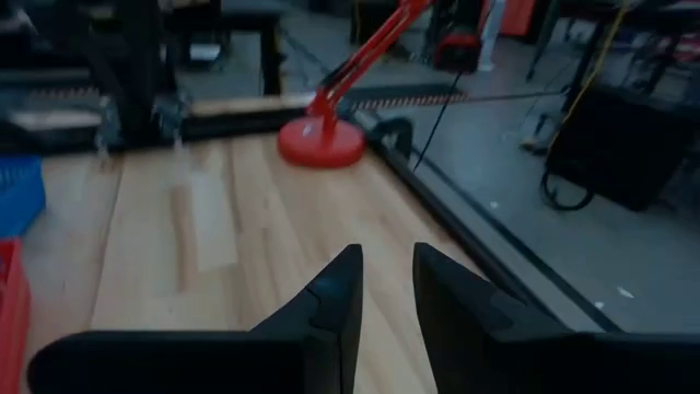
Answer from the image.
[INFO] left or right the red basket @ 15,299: left
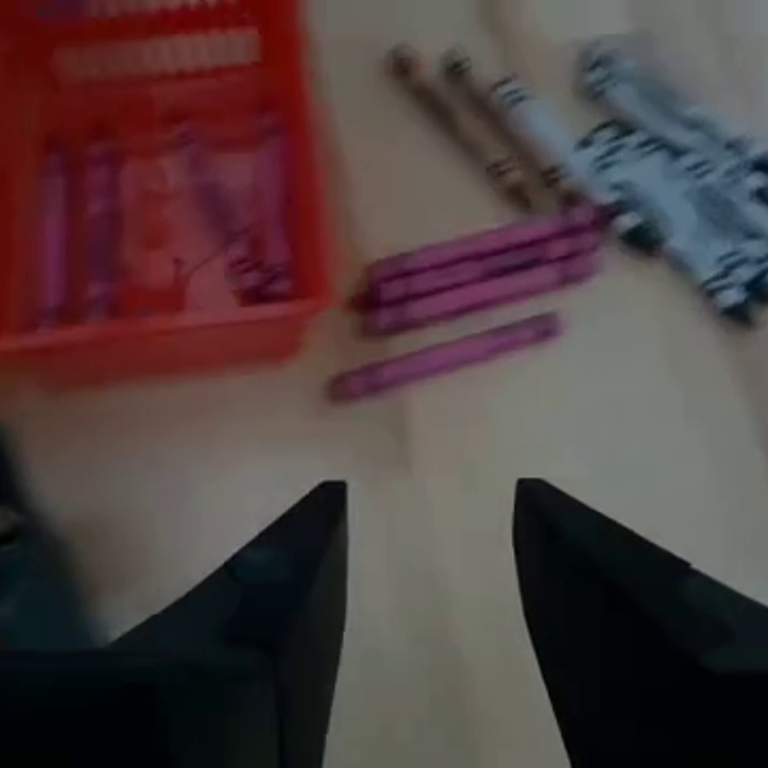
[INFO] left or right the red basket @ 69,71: left
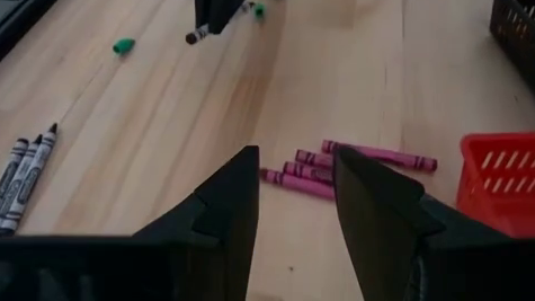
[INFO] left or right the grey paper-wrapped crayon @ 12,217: left
